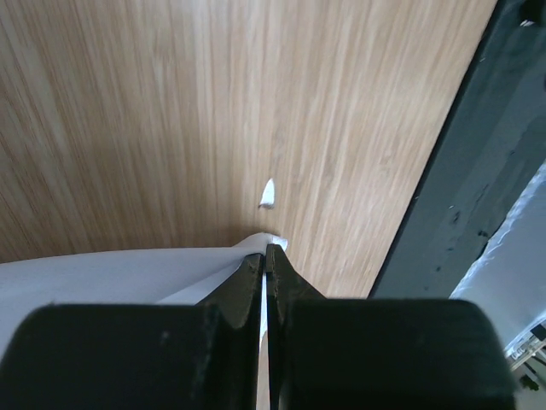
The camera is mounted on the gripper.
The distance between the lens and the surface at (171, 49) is 9.6 centimeters.
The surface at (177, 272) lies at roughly 14.0 centimeters from the camera.
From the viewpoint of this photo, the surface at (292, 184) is 14.9 centimeters away.
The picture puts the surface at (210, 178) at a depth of 12.9 centimeters.
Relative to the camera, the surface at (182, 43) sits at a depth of 9.6 centimeters.
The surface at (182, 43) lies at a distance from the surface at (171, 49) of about 0.3 centimeters.
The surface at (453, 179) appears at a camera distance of 19.9 centimeters.
